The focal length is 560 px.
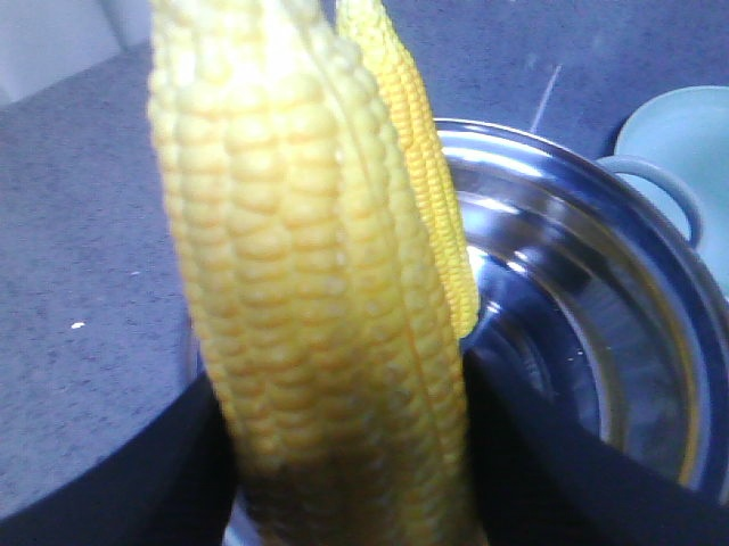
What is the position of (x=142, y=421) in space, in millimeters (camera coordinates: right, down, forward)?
(-130, 108, 358)

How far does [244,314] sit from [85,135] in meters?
0.439

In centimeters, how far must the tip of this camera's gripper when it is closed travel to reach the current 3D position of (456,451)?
2.7

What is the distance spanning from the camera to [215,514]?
96mm

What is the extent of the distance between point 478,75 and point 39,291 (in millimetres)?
390

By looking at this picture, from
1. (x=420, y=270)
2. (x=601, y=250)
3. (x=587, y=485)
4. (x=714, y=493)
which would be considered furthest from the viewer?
(x=601, y=250)

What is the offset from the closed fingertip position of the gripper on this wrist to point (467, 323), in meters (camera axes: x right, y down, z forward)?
(0.057, 0.006, 0.154)

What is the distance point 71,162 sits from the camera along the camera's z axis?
452 millimetres

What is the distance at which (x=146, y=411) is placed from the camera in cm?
36.1

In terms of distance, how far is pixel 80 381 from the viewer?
37.0 centimetres

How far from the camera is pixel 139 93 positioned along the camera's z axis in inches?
19.19

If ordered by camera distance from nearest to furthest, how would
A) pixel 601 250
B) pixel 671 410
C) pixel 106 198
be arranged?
pixel 671 410 → pixel 601 250 → pixel 106 198

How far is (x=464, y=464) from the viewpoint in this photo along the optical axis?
0.104m

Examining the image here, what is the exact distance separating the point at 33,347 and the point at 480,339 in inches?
11.46

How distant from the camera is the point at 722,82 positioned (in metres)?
0.495

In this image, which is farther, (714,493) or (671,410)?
(671,410)

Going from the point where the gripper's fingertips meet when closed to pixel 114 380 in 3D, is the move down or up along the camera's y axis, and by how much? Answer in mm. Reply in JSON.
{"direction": "down", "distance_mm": 55}

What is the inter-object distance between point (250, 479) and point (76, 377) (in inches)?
12.60

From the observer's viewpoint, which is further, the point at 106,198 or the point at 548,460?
the point at 106,198

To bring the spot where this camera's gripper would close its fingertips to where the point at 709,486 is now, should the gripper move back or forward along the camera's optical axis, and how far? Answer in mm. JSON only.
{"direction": "forward", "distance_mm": 96}

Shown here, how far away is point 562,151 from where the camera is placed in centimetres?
28.7

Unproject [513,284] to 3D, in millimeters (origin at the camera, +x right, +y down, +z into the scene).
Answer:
(96, 21, 334)

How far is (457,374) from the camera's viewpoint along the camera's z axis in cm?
10.4

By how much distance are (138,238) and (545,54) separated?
1.253 feet

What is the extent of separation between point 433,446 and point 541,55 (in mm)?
490

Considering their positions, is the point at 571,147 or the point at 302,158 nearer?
the point at 302,158

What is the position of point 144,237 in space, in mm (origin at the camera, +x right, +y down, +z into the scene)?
(-152, -9, 421)
